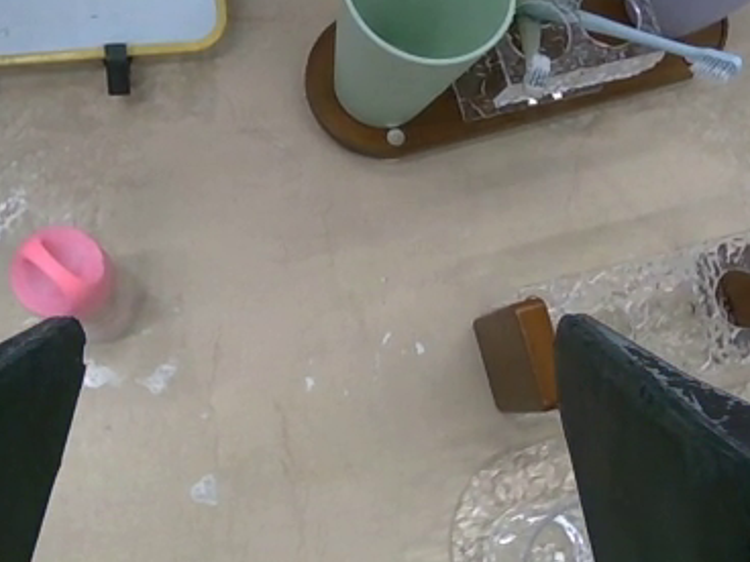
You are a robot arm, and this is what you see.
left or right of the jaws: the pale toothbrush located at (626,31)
I'd say right.
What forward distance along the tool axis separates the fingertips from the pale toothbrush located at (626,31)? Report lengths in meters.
That'd be 0.289 m.
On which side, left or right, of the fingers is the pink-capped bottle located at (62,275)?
Left, that's it.
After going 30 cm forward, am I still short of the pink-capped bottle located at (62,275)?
Nope
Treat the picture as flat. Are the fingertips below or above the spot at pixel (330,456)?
In the picture, the fingertips are above the spot at pixel (330,456).
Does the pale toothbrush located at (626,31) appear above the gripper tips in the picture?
Yep.
